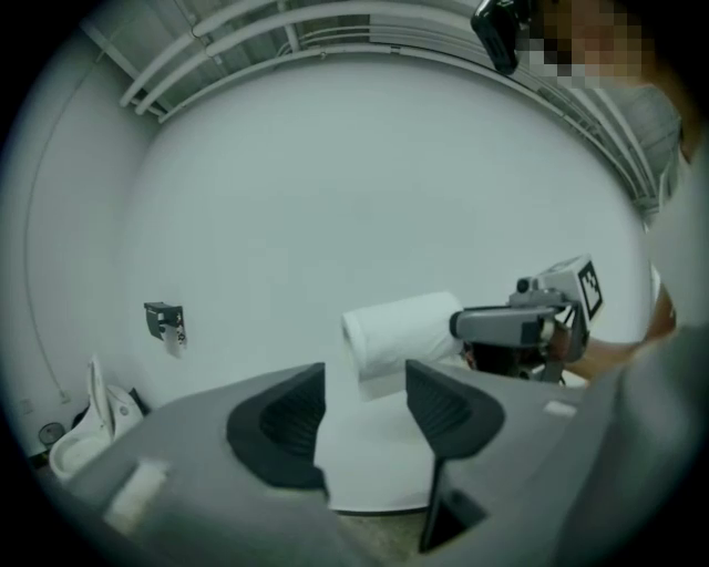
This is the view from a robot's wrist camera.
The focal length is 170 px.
distance from pixel (371, 223) to pixel (400, 212)? Use cm. Round it. 9 centimetres
How far would I have to move to get from pixel (396, 153) to pixel (351, 276) in a straight line? Use cm. Round it. 44 centimetres
How far back from the lens is pixel (400, 212)? Use cm. Round it. 45 centimetres
What's the distance from my viewpoint to pixel (240, 249)? Use cm. Round it. 47 centimetres
What's the camera's distance to pixel (267, 183)? Use cm. Round it. 48 centimetres
Say the depth of pixel (351, 276). Use cm. Round it. 45 centimetres
How far does the camera sit from pixel (298, 187)? Use cm. Round it. 47 centimetres
How far away from the viewer does pixel (396, 153) sit? Use cm. Round it. 47 centimetres
